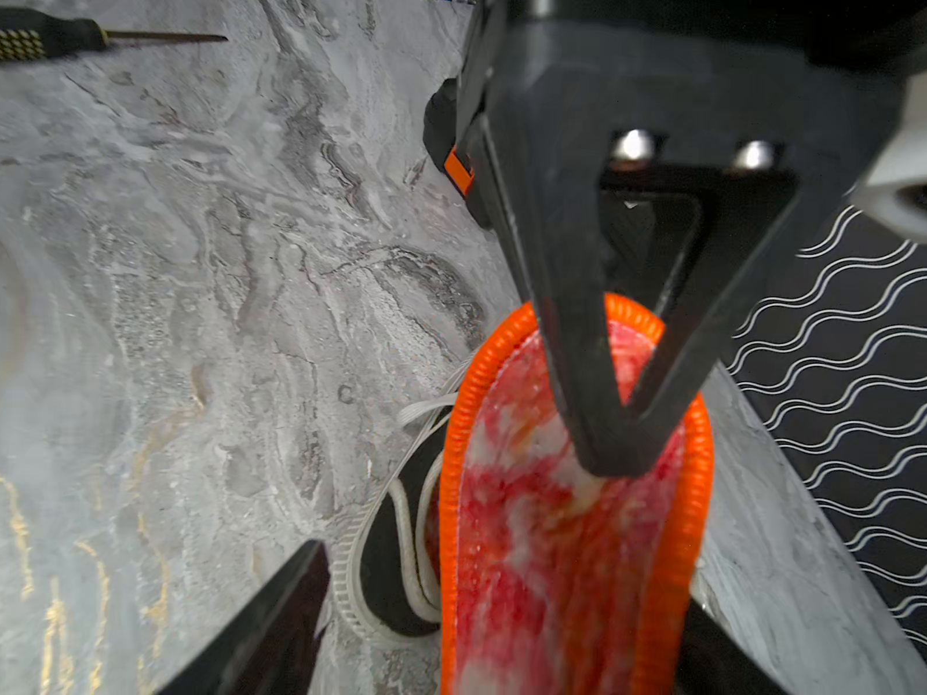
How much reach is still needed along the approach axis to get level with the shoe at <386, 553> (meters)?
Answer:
That'd be 0.073 m.
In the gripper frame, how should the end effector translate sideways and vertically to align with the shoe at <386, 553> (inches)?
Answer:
Shift 1.8 in to the left and 3.8 in down.
